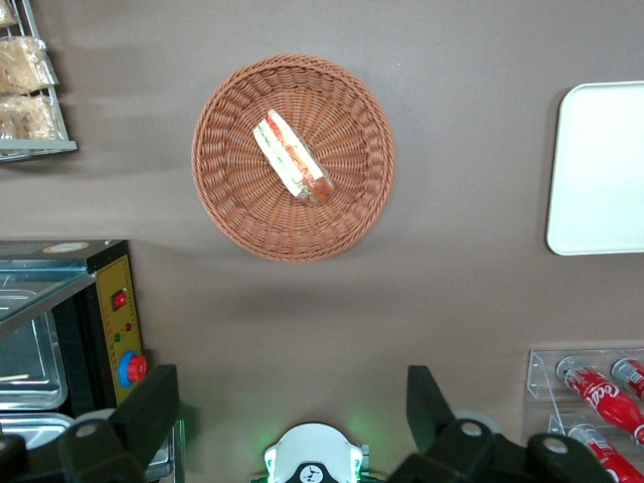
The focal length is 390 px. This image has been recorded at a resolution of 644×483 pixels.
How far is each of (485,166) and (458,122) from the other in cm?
8.2

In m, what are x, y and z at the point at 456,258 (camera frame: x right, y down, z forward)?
(0.220, 0.019, 0.651)

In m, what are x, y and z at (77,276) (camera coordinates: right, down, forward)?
(-0.332, 0.040, 0.521)

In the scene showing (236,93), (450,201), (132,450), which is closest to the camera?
(132,450)

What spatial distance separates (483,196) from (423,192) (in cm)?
9.8

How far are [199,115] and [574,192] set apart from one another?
1.975 ft

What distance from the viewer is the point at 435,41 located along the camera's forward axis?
1.861ft

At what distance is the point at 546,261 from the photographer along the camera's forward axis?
65.2cm

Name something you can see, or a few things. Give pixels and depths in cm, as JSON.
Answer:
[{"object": "basket", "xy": [226, 216], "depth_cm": 59.5}, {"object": "sandwich", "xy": [294, 158], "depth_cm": 51.2}, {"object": "tray", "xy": [604, 171], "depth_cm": 61.2}]

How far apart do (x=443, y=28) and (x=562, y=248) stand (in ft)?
1.303

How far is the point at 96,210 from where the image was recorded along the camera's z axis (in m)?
0.633

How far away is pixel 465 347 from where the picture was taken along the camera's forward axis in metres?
0.693

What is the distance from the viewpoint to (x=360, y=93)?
534 mm

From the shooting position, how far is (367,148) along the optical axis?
59.0cm

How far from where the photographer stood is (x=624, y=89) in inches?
22.91

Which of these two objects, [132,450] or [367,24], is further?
[367,24]

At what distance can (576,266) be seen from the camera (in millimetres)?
654

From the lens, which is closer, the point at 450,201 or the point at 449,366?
the point at 450,201
